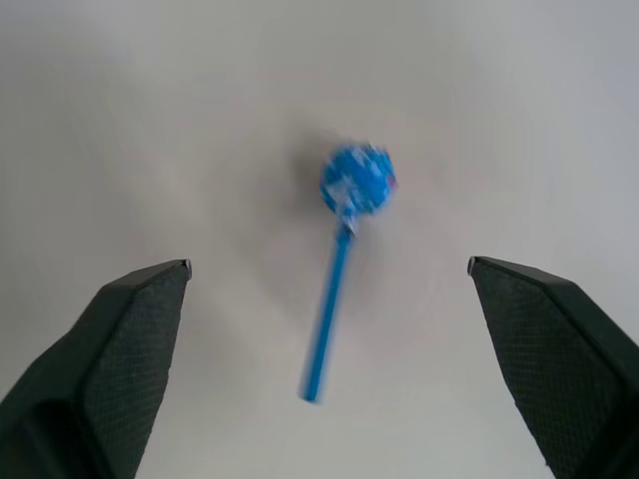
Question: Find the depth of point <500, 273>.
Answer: Approximately 8.9 centimetres

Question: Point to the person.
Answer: I don't see a person.

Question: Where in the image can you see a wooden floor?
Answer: This image doesn't seem to have a wooden floor in it.

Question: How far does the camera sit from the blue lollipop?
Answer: Approximately 13.1 centimetres

